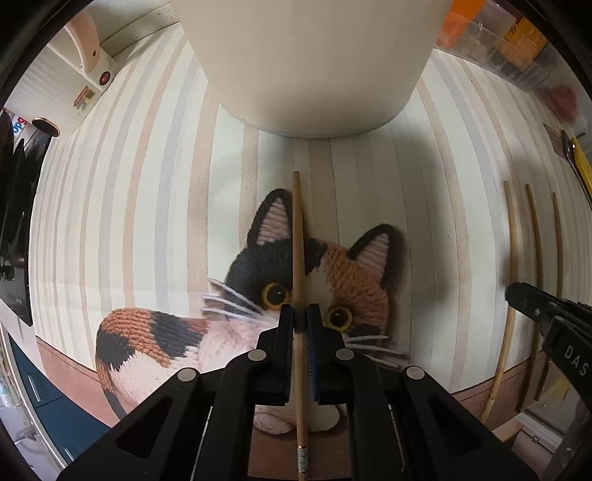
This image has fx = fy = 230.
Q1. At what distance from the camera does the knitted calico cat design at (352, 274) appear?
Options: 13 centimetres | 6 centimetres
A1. 13 centimetres

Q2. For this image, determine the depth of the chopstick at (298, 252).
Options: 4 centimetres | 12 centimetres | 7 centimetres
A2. 12 centimetres

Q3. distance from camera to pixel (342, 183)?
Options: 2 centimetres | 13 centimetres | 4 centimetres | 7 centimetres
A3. 13 centimetres

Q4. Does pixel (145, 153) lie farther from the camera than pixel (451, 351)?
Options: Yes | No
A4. Yes

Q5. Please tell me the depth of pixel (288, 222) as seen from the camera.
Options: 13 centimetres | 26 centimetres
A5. 13 centimetres

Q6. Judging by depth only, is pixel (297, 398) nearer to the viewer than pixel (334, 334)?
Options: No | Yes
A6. No

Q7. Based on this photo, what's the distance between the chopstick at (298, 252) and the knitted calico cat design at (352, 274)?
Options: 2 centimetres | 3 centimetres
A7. 3 centimetres

